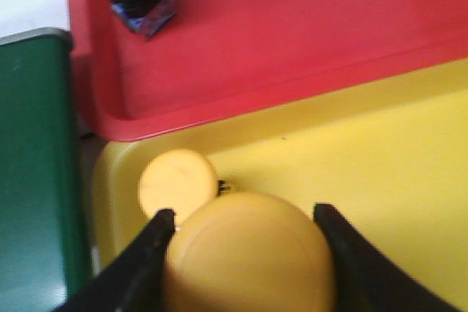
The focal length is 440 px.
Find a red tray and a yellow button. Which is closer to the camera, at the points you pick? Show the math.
Red tray: pixel (312, 4), depth ≈ 33.6 cm
Yellow button: pixel (248, 273), depth ≈ 9.3 cm
Comparison: 9.3 < 33.6
Answer: yellow button
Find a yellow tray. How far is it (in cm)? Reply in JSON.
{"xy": [421, 153], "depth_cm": 29.2}
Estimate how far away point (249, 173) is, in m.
0.291
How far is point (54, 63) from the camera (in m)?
0.251
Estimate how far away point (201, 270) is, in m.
0.093
